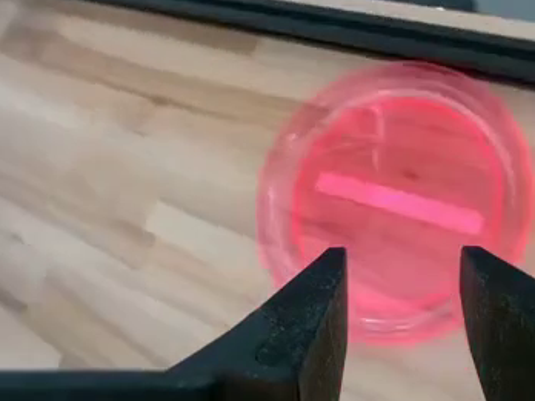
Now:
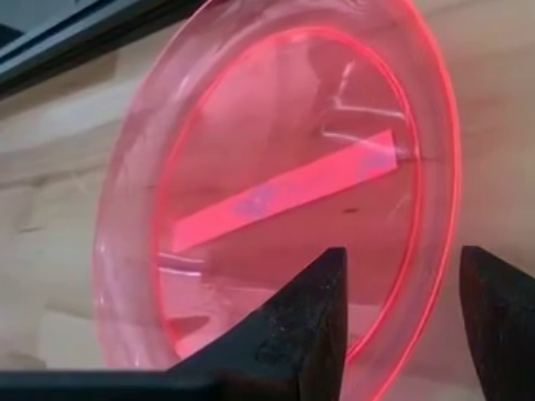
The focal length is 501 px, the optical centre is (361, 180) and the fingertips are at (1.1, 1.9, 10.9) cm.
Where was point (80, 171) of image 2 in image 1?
[204, 111]
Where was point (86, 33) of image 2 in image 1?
[247, 21]
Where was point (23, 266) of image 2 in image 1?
[134, 159]
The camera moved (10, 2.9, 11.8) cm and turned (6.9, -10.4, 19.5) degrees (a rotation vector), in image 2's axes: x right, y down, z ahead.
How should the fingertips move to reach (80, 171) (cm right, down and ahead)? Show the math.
Same point in image 1: (204, 111)
Lens distortion: small
Without the rotation = (204, 111) rotated by (-6.9, 10.4, -19.5) degrees = (295, 211)
Shift in x = 295 - 80 = 215 px
Pixels from centre = 295 - 361 = -66 px
Depth = (focal length · move right - pixels from centre · move ahead) / shift = (501 · 10 - (-66) · 11.8) / 215 = (5010 - (-778.8)) / 215 = 5788.8 / 215 = 26.9 cm
Right of the camera = (x - centre x) · depth / focal length = (80 - 361) · 26.9 / 501 = -15.1 cm
Down from the camera = (y - centre y) · depth / focal length = (171 - 180) · 26.9 / 501 = -0.5 cm
Offset = (right, down, depth) - fingertips = (-15.1, -0.5, 26.9) - (1.1, 1.9, 10.9) = (-16.2, -2.4, 16.0) cm
Between the fingers? no
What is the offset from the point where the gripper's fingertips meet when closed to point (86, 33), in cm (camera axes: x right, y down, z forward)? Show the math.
Same point in image 1: (247, 21)
Lens distortion: small
Without the rotation = (247, 21) rotated by (-6.9, 10.4, -19.5) degrees = (306, 117)
Shift in x = 306 - 86 = 220 px
Pixels from centre = 306 - 361 = -55 px
Depth = (focal length · move right - pixels from centre · move ahead) / shift = (501 · 10 - (-55) · 11.8) / 220 = (5010 - (-649)) / 220 = 5659 / 220 = 25.7 cm
Right of the camera ≈ -14.2 cm
Down from the camera ≈ -7.7 cm
Offset = (right, down, depth) - fingertips = (-14.2, -7.7, 25.7) - (1.1, 1.9, 10.9) = (-15.3, -9.6, 14.8) cm
Between the fingers? no
